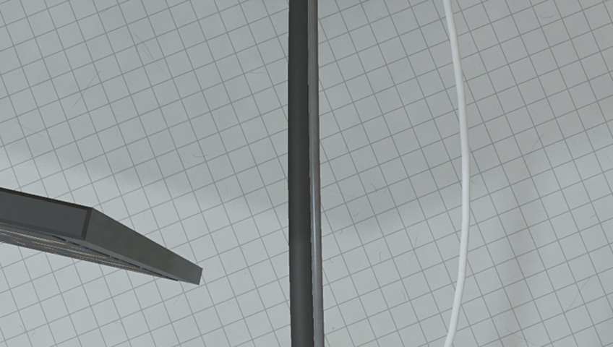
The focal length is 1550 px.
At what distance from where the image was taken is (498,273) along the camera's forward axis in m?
0.853

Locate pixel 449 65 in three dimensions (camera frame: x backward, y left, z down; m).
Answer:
(-0.865, -0.080, -0.060)

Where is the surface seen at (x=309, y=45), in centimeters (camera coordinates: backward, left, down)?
(-60.2, -0.1, -4.9)

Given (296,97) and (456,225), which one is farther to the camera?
(456,225)

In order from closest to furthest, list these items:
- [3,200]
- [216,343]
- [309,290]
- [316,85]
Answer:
[3,200]
[316,85]
[309,290]
[216,343]

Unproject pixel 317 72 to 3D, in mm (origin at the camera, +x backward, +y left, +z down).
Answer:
(-598, -4, -39)

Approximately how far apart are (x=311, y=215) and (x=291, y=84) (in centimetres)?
10.8

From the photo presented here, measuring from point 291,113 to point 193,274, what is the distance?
0.270 ft

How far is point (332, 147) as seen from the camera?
861 millimetres

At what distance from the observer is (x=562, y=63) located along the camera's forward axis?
86.5 centimetres

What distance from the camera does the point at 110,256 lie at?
0.473m

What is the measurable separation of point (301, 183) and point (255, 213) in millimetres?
187

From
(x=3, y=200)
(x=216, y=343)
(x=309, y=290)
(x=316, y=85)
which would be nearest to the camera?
(x=3, y=200)

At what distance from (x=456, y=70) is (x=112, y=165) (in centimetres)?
29.4

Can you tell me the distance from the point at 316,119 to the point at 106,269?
295mm

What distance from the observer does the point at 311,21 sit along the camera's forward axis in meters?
0.605

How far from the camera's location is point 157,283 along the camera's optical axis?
854 millimetres

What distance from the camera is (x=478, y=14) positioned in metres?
0.868

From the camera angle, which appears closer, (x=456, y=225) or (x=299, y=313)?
(x=299, y=313)

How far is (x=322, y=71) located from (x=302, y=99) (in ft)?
0.617

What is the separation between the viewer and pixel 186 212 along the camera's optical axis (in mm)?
857

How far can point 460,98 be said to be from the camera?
24.46 inches
